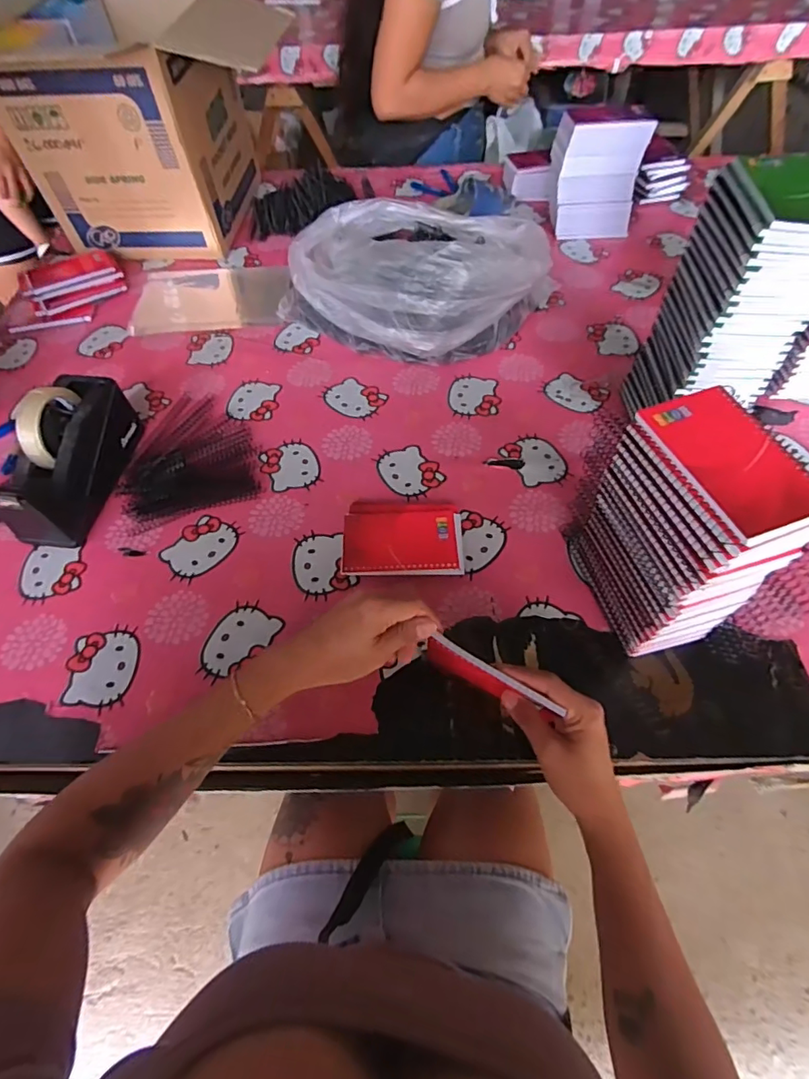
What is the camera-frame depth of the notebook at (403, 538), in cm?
58.9
